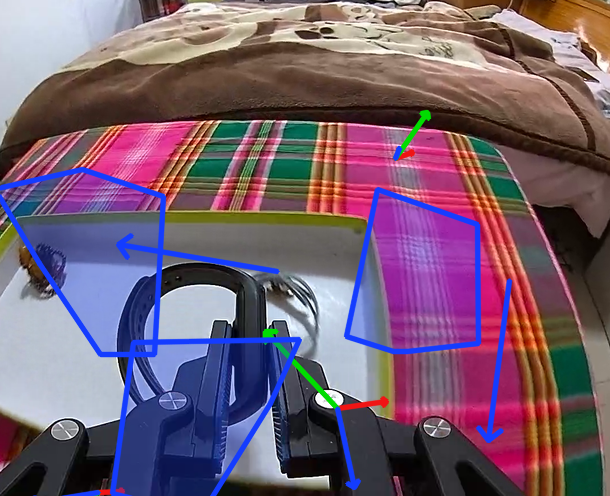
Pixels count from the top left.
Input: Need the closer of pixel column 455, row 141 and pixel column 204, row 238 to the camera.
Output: Pixel column 204, row 238 is closer.
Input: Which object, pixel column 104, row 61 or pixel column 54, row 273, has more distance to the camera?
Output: Probably pixel column 104, row 61.
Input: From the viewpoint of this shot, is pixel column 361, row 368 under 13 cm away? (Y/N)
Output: N
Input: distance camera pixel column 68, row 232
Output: It's roughly 22.7 cm from the lens.
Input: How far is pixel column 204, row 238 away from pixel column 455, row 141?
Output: roughly 28.9 cm
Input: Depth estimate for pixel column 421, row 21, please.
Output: 105.1 cm, roughly.
